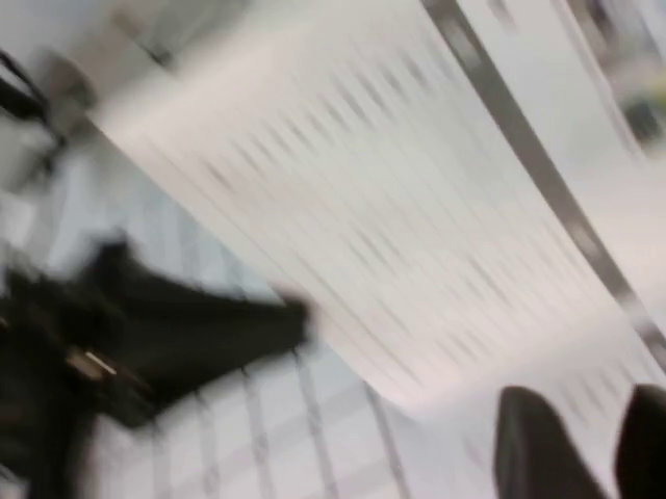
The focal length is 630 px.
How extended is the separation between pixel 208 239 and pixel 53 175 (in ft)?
1.305

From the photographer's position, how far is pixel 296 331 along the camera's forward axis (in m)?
0.226

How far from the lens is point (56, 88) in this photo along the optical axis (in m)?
1.024

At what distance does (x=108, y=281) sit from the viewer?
8.93 inches

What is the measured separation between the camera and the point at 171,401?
237 millimetres

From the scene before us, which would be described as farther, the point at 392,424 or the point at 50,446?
the point at 392,424

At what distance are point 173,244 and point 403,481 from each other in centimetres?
33.6

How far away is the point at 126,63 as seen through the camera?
90.0 cm

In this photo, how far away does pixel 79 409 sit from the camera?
213 millimetres

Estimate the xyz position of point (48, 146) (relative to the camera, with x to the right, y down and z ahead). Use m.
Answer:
(-0.383, -0.159, 0.864)

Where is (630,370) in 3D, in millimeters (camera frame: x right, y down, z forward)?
(125, 45, 267)

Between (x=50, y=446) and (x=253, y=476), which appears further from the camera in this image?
(x=253, y=476)

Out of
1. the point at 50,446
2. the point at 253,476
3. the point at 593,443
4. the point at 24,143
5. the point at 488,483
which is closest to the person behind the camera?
the point at 488,483

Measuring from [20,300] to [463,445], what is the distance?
0.200 m

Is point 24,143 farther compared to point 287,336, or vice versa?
point 24,143

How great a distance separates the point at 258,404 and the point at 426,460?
0.437 ft

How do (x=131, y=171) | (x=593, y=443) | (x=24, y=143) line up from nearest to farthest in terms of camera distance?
1. (x=593, y=443)
2. (x=131, y=171)
3. (x=24, y=143)

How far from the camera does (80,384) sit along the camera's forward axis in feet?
0.713

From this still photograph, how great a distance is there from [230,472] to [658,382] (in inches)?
9.93

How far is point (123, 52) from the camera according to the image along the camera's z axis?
928 mm

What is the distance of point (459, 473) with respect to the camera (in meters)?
0.295

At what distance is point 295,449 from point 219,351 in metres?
0.160

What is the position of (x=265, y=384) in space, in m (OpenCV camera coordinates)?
(-0.042, 0.079, 0.412)
